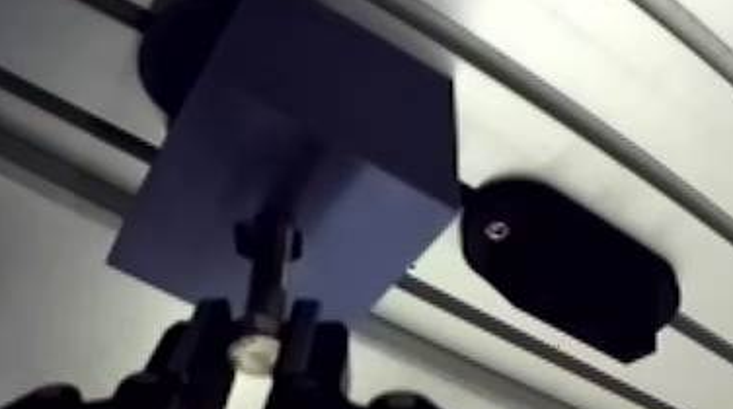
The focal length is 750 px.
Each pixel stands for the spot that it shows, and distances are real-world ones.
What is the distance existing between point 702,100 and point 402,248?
0.126m

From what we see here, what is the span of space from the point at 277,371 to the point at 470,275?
16.6cm

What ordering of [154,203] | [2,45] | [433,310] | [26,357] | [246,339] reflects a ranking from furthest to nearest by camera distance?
1. [26,357]
2. [433,310]
3. [2,45]
4. [154,203]
5. [246,339]

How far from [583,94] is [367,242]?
0.322 ft

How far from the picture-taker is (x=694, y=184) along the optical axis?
263 millimetres

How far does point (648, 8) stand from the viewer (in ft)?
0.754

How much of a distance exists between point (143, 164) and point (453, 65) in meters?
0.122

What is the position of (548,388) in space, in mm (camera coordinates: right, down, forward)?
(87, 88, 344)

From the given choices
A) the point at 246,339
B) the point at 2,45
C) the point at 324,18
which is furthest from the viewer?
the point at 2,45

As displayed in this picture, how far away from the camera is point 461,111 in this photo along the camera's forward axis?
0.254m

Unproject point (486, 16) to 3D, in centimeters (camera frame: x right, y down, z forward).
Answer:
(3.8, -6.0, 23.0)

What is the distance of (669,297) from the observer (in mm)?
284

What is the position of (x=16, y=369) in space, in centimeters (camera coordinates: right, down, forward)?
(-17.9, 8.1, 34.5)

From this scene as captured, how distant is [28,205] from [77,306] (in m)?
0.059

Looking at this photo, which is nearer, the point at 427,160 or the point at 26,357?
the point at 427,160

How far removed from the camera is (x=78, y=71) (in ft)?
0.826

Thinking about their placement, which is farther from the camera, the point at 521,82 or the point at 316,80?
the point at 521,82

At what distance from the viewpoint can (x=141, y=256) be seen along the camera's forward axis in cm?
20.8

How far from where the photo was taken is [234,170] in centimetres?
18.8

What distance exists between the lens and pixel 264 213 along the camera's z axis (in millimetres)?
196

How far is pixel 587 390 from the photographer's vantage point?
343mm

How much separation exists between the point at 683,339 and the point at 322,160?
0.216 meters

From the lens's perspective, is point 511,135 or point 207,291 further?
point 511,135
